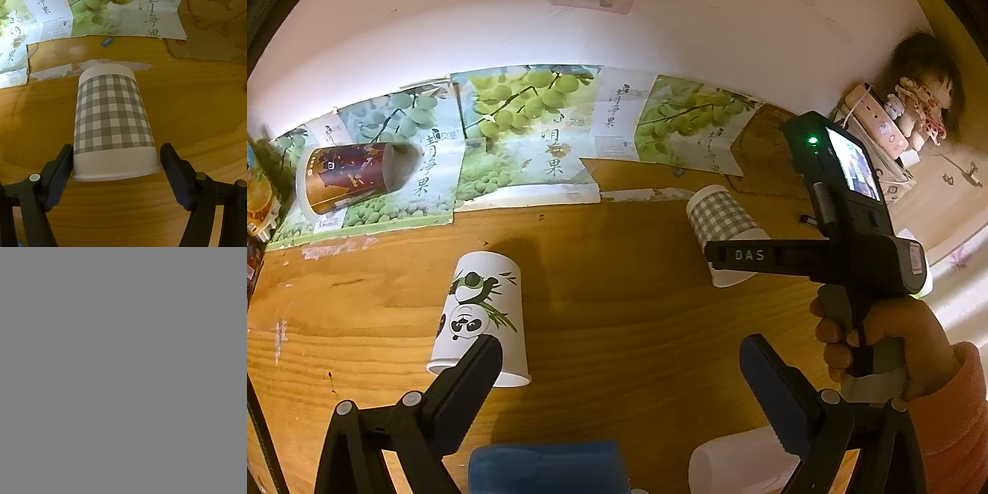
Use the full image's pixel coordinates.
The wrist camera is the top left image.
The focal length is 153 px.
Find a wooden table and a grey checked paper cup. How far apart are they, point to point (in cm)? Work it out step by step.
Wooden table: at (202, 119), depth ≈ 15.3 cm
Grey checked paper cup: at (111, 122), depth ≈ 9.4 cm
Gap in the image plane ≈ 9.9 cm
Depth gap = 15.3 − 9.4 = 5.9 cm
Straight-line distance = √(gap in the image plane² + depth gap²) = √(9.9² + 5.9²) = 11.5 cm
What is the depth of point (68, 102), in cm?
16.3
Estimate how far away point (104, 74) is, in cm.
11.3
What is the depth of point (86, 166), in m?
0.09
